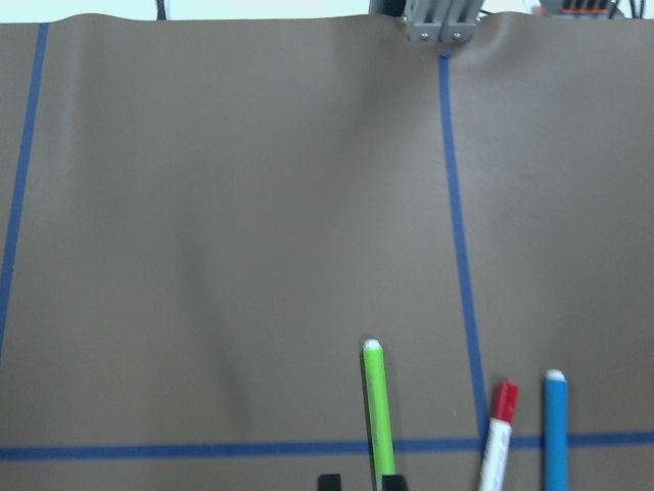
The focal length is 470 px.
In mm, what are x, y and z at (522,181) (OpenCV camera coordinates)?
(180, -61, 437)

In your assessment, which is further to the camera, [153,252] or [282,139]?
[282,139]

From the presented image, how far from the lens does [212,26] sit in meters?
0.476

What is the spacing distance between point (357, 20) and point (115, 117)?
0.837 ft

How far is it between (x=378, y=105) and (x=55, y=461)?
41.0 centimetres

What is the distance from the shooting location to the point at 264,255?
16.36 inches

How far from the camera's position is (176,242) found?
41.7cm

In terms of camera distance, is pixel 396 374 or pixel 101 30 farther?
pixel 101 30

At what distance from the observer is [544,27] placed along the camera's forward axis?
48.0 cm

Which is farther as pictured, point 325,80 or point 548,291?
point 325,80

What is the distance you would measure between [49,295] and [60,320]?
25mm

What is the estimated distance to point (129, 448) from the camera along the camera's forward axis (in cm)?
37.4

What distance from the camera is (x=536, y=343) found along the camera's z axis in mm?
399

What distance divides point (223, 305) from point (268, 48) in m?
0.256

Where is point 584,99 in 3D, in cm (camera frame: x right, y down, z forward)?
(24.9, -14.3, 46.0)

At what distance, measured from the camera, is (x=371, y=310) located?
40.5 centimetres

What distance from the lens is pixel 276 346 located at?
396 mm

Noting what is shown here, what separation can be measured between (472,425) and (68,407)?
325 mm

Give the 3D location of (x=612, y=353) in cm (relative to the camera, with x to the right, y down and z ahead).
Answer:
(24.0, 8.9, 39.8)

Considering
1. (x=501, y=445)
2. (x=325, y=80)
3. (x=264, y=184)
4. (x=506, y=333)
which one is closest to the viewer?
(x=501, y=445)

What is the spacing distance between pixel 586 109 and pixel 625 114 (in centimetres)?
3.9

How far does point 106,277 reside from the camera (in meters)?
0.409

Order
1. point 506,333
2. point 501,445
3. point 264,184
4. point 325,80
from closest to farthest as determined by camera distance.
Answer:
1. point 501,445
2. point 506,333
3. point 264,184
4. point 325,80
